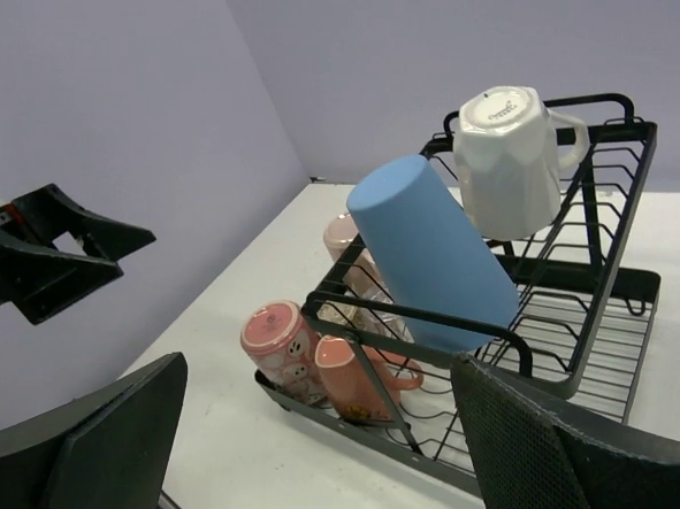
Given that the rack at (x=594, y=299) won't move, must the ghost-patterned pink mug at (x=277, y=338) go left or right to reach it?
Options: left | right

right

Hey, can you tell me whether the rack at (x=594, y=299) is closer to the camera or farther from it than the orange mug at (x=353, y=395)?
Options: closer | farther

closer

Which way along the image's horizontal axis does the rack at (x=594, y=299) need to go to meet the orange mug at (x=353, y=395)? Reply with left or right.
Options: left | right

left

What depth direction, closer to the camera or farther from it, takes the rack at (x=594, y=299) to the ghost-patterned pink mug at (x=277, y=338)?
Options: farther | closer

farther

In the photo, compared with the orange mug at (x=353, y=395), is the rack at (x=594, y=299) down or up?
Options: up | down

up

